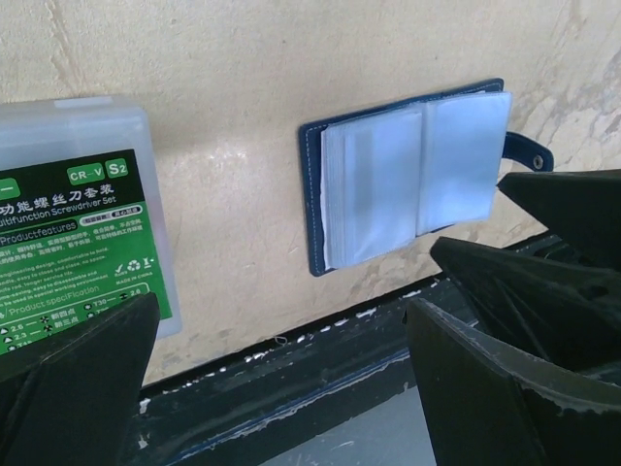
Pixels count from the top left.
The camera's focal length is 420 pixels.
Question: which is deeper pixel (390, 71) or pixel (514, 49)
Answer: pixel (514, 49)

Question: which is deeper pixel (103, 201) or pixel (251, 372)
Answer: pixel (251, 372)

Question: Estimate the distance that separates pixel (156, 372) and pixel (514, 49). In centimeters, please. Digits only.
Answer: 31.8

